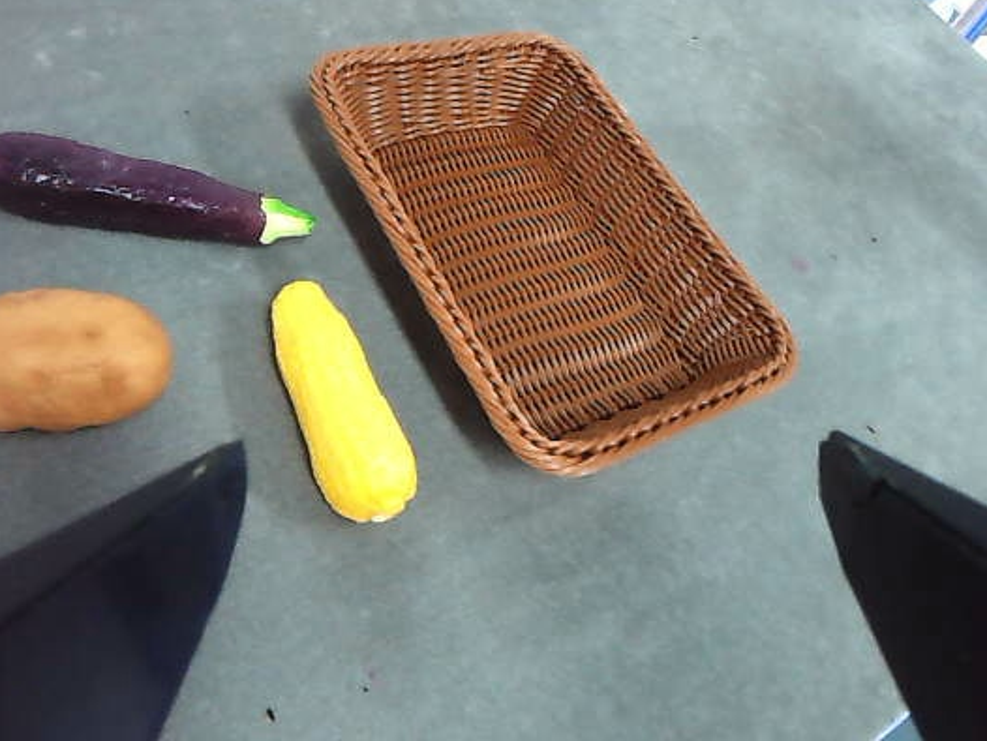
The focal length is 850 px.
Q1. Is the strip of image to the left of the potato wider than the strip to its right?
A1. no

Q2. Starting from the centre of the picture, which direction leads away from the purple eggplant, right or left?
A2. right

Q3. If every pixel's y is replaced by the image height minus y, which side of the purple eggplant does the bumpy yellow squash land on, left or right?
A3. right

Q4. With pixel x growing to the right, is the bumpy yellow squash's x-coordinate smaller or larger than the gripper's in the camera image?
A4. smaller

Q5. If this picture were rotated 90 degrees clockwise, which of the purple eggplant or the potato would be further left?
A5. the potato

